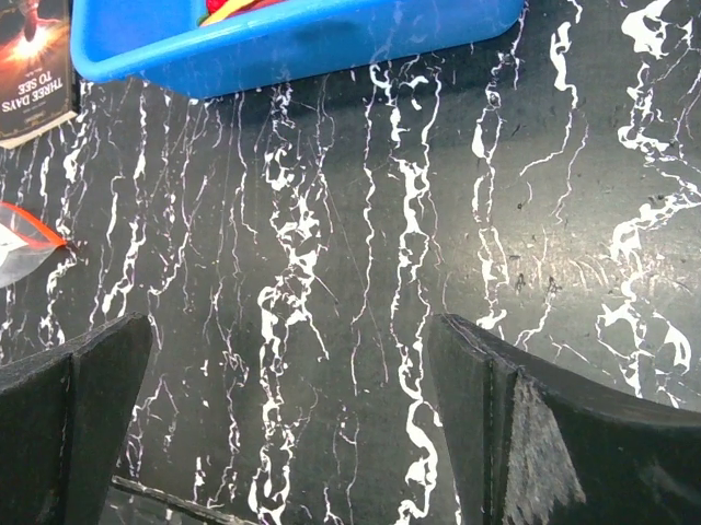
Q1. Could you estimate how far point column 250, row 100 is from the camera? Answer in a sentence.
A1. In this image, the depth of point column 250, row 100 is roughly 18.6 in.

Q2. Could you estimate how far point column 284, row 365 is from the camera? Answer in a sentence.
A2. In this image, the depth of point column 284, row 365 is roughly 16.7 in.

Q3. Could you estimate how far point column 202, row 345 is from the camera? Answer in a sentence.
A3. In this image, the depth of point column 202, row 345 is roughly 18.2 in.

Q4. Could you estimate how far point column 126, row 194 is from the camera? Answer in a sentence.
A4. In this image, the depth of point column 126, row 194 is roughly 20.8 in.

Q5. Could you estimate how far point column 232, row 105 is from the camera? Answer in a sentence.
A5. In this image, the depth of point column 232, row 105 is roughly 19.0 in.

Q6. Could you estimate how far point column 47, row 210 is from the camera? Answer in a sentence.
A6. In this image, the depth of point column 47, row 210 is roughly 22.9 in.

